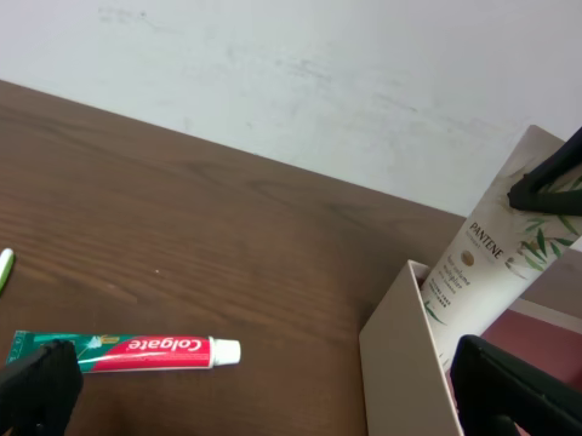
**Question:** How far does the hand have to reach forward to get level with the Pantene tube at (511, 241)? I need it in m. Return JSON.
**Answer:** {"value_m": 0.131}

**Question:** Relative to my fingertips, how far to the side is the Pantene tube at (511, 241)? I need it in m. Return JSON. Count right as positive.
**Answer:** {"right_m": 0.151}

